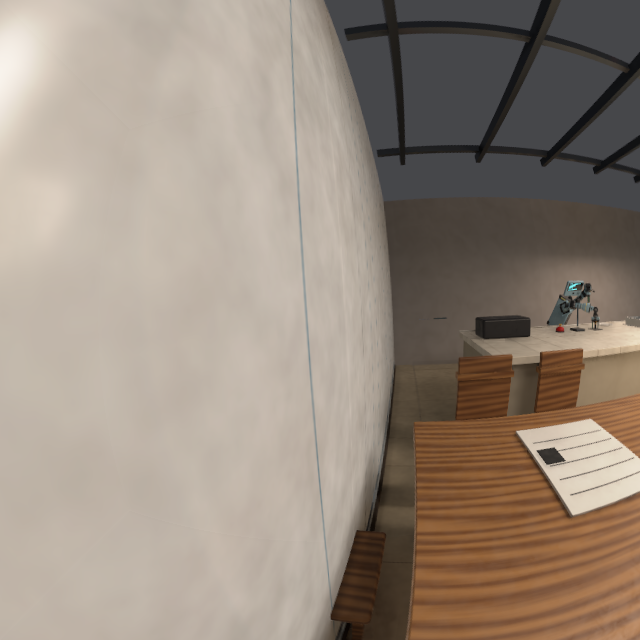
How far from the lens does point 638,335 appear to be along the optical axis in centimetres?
153.9

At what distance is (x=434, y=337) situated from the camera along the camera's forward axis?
5037 millimetres

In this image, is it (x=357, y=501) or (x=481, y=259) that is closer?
(x=357, y=501)

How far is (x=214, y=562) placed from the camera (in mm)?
175

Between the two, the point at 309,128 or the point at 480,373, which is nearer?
the point at 309,128

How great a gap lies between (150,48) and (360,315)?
988 millimetres

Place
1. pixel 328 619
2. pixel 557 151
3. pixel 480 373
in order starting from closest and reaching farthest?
pixel 328 619, pixel 480 373, pixel 557 151

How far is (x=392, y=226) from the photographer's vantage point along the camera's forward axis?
16.588 ft

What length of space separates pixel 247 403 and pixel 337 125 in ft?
3.214

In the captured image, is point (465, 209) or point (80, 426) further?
point (465, 209)

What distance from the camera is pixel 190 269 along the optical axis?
0.199 metres

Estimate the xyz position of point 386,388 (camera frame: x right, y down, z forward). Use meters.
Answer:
(0.629, 0.647, 2.565)

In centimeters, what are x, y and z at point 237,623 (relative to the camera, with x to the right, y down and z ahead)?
(-9.1, 33.6, 17.1)

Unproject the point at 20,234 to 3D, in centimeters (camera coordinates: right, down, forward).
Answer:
(-13.7, -3.9, 7.2)

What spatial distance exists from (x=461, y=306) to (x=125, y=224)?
546.1 centimetres

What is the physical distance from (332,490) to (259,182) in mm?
626

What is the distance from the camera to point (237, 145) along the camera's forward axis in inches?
10.06

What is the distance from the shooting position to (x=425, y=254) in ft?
16.201

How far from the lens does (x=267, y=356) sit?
0.319m

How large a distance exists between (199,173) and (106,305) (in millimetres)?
140

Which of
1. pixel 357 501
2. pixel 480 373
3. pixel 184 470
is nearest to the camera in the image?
pixel 184 470

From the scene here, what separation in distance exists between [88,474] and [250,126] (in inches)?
14.44

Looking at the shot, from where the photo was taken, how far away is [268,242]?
1.086 feet
